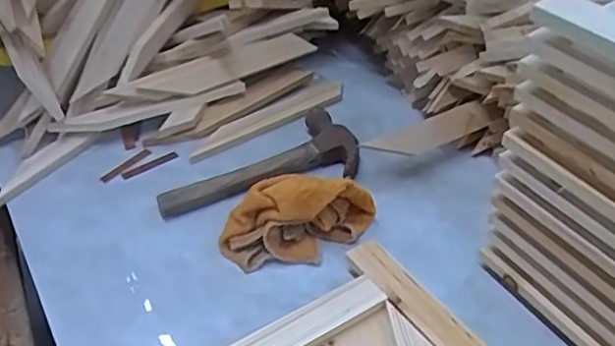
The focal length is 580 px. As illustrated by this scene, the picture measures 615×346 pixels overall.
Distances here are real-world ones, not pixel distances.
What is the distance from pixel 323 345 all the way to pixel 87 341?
0.565ft

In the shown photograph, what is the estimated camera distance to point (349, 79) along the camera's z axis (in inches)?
26.12

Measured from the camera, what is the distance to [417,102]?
61.4cm

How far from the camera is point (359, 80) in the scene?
0.66 metres

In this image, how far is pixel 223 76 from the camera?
615 millimetres

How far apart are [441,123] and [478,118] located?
0.04 metres

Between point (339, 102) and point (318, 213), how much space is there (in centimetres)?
20.5

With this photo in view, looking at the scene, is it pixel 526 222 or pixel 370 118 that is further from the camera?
pixel 370 118

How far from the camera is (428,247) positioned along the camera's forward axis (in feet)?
1.55

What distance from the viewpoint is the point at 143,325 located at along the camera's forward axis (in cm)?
42.1

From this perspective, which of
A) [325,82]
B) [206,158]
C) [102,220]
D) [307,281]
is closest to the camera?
[307,281]

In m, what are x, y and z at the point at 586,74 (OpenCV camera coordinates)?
(0.148, -0.053, 0.306)

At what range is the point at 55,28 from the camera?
64.3 centimetres

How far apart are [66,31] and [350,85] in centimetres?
31.4

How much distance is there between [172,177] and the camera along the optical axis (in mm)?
550

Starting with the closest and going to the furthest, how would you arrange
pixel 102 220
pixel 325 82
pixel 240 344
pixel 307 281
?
pixel 240 344
pixel 307 281
pixel 102 220
pixel 325 82

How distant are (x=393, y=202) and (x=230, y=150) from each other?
0.557ft

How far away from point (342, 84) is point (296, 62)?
0.192 feet

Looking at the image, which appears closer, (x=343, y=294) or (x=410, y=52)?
(x=343, y=294)

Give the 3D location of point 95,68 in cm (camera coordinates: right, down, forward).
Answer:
(-21.8, -10.8, 59.2)

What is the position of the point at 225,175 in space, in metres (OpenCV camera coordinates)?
(-0.076, 0.002, 0.533)

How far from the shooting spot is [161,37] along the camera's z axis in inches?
24.85
